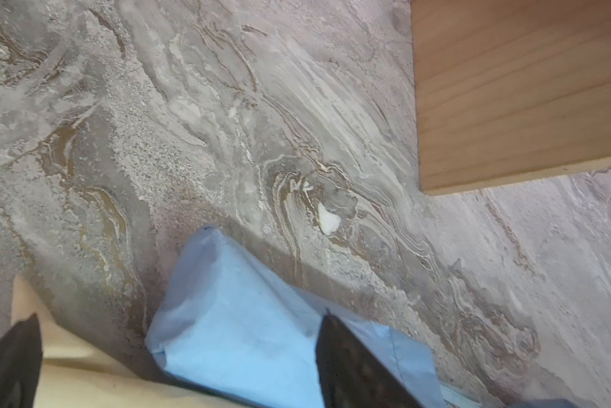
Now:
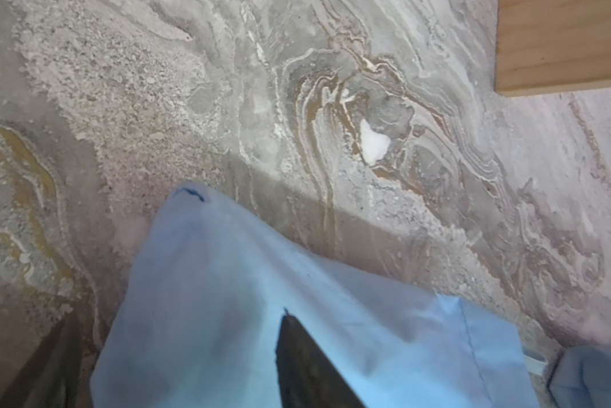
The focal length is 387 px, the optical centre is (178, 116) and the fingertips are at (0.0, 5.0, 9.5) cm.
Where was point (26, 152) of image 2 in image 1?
[111, 204]
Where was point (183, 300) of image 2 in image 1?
[202, 277]
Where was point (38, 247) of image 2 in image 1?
[114, 262]
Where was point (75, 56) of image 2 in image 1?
[140, 151]
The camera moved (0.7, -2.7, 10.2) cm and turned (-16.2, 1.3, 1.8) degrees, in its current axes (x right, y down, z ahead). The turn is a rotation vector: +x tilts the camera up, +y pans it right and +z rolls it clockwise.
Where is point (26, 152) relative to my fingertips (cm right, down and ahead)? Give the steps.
In image 1: (111, 204)
Lens distortion: small
Without the rotation = (111, 204) rotated by (16.2, -1.3, -1.8) degrees = (105, 95)
Shift in x = 105 - 26 = 79 px
Pixels from centre = 105 - 178 = -73 px
Depth = (focal length * move right - pixels from centre * move ahead) / shift = (387 * 0.7 - (-73) * 10.2) / 79 = (270.9 - (-744.6)) / 79 = 1015.5 / 79 = 12.9 cm
Right of the camera = (x - centre x) * depth / focal length = (26 - 178) * 12.9 / 387 = -5.1 cm
Down from the camera = (y - centre y) * depth / focal length = (152 - 116) * 12.9 / 387 = 1.2 cm
Offset = (right, down, depth) - fingertips = (-5.1, 1.2, 12.9) - (0.0, 5.0, 9.5) = (-5.1, -3.8, 3.4) cm
Between the fingers? no
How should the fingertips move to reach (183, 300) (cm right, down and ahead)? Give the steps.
In image 1: (202, 277)
Lens distortion: small
Without the rotation = (202, 277) rotated by (16.2, -1.3, -1.8) degrees = (195, 159)
Shift in y = 159 - 300 = -141 px
Pixels from centre = 159 - 116 = 43 px
Depth = (focal length * move down - pixels from centre * move ahead) / shift = (387 * (-2.7) - 43 * 10.2) / (-141) = (-1044.9 - 438.6) / (-141) = -1483.5 / (-141) = 10.5 cm
Right of the camera: about 0.1 cm
Down from the camera: about 4.7 cm
Offset = (right, down, depth) - fingertips = (0.1, 4.7, 10.5) - (0.0, 5.0, 9.5) = (0.1, -0.3, 1.0) cm
Between the fingers? maybe
